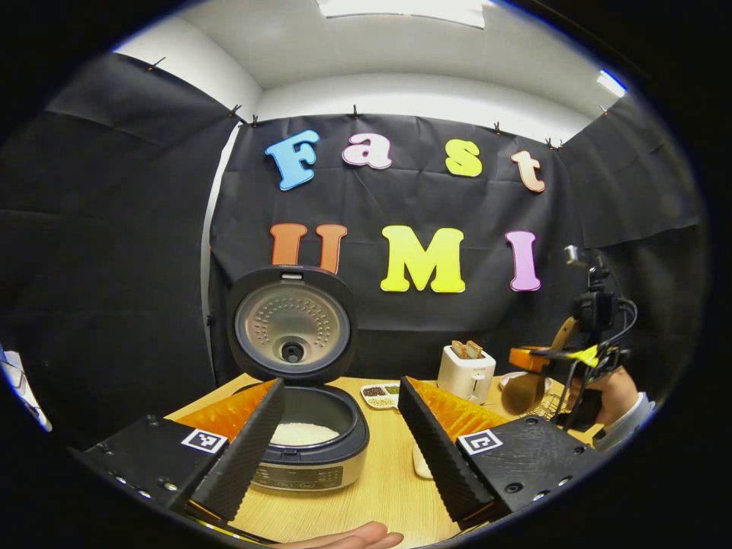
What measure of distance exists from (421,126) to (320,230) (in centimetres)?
76.6

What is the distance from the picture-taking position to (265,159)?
0.948 meters

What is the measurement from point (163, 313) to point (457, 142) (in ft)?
4.903

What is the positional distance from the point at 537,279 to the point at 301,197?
105.6cm

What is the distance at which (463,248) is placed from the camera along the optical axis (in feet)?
2.982

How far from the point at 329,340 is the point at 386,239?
601 millimetres

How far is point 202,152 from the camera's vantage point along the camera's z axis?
735mm

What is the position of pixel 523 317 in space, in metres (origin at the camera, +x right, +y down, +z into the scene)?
(0.645, 0.195, 0.830)

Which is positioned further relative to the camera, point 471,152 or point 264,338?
point 471,152

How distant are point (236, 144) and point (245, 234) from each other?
567 mm

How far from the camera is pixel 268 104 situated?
1.007 m

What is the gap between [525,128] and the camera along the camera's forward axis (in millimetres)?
975

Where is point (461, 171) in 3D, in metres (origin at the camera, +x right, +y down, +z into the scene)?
(0.431, -0.515, 0.936)

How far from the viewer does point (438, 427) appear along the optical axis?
0.083 metres

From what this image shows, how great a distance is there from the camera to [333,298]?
371 mm

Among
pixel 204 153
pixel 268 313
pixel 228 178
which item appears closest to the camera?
pixel 268 313

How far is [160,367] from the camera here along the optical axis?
1.932 feet

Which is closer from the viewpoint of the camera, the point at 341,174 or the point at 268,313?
the point at 268,313

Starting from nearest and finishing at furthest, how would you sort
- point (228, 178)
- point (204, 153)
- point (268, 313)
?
point (268, 313), point (204, 153), point (228, 178)

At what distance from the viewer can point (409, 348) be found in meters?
0.869

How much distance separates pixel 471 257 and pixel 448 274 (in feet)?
0.415

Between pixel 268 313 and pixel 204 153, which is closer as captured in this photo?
pixel 268 313

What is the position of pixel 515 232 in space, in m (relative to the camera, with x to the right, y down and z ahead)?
(0.633, -0.199, 0.880)
